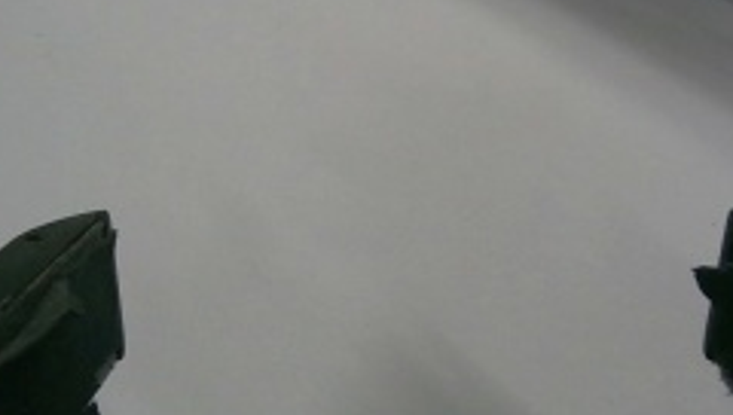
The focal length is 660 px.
Compute the depth of the spot at <172, 263> in camera coordinates. Reply in plain English. In this image, the depth of the spot at <172, 263> is roughly 6.3 in.
Can you tell how far the spot at <227, 83> is from the camera? Reply in plain English. The camera's distance to the spot at <227, 83> comes out to 7.6 in.
Which is nearer in depth, the spot at <105, 324> or the spot at <542, 47>? Reply in plain English. Measured from the camera, the closer of the spot at <105, 324> and the spot at <542, 47> is the spot at <105, 324>.
How far away from the viewer does the spot at <371, 181> sit? Reply in plain English. In camera coordinates, the spot at <371, 181> has a depth of 6.8 in.
What's the camera depth reading for the spot at <172, 68>? Reply in plain English. In this image, the depth of the spot at <172, 68> is roughly 7.7 in.
